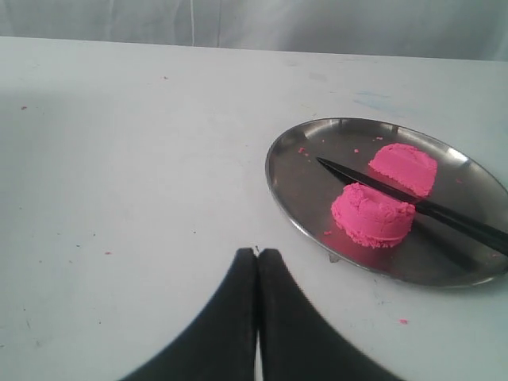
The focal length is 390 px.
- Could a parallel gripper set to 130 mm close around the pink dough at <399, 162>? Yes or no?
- yes
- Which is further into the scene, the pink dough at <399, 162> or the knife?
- the pink dough
